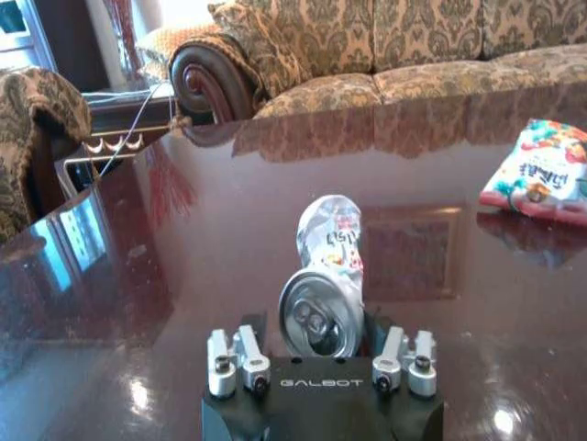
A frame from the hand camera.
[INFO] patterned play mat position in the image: Not in the image.
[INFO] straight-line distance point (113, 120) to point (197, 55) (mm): 559
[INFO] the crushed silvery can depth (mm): 184
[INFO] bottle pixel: Can't see any bottle.
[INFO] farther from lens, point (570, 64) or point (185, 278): point (570, 64)
